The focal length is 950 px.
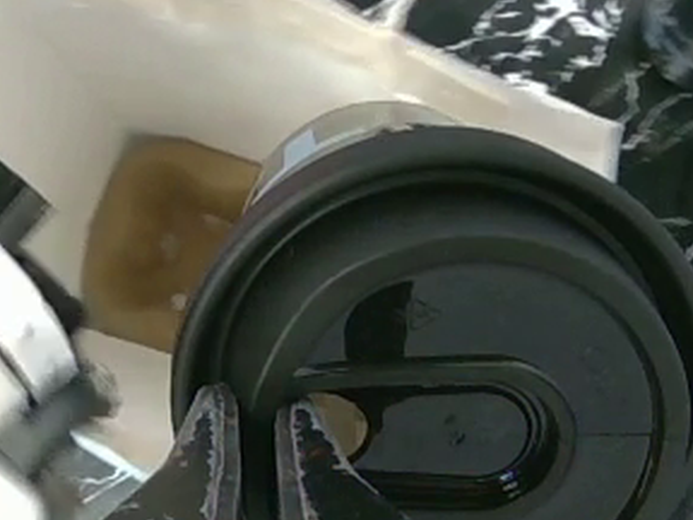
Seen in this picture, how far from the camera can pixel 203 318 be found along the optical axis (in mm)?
146

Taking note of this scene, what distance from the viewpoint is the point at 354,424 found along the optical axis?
0.150 m

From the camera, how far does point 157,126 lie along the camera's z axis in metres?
0.481

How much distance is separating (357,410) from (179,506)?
0.057 meters

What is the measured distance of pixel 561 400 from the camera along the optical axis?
0.149 meters

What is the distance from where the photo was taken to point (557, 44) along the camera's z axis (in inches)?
20.83

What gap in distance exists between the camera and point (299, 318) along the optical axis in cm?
13.8

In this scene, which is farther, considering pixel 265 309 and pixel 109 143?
pixel 109 143

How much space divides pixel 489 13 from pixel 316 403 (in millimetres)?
428

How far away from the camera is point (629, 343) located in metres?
0.147

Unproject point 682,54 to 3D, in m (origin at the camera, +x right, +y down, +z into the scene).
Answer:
(0.159, -0.098, 0.464)

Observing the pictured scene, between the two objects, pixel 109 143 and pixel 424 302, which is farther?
pixel 109 143

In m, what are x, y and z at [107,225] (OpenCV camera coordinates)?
(-0.126, -0.018, 0.489)

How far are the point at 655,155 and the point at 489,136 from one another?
40.1cm

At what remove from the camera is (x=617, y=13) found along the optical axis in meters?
0.529

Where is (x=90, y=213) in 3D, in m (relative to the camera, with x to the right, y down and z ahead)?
(-0.133, -0.024, 0.479)

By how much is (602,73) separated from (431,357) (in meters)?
0.415

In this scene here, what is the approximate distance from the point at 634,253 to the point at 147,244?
0.378 meters

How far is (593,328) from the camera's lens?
0.147 metres
